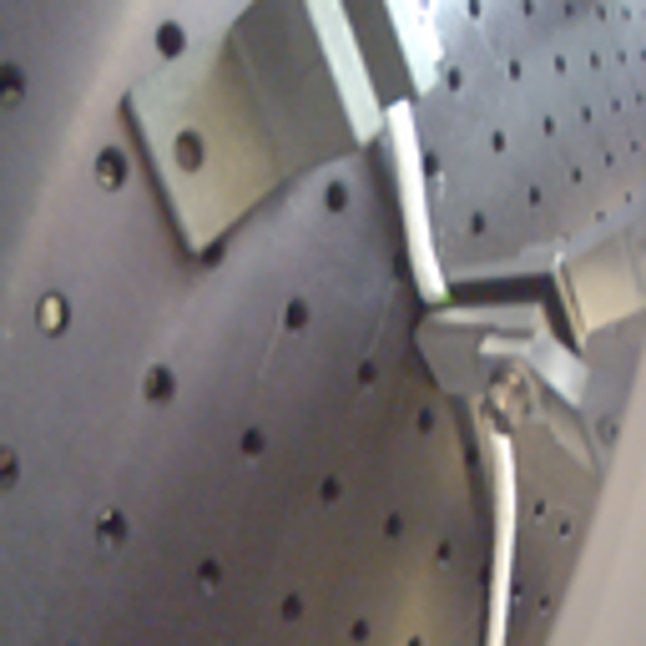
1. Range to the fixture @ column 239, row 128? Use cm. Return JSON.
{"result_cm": 11.0}
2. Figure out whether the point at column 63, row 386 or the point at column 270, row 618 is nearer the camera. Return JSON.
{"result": "point at column 63, row 386"}
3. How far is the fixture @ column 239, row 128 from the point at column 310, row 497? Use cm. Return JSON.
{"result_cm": 6.7}
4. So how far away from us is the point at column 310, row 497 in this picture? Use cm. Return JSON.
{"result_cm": 12.8}
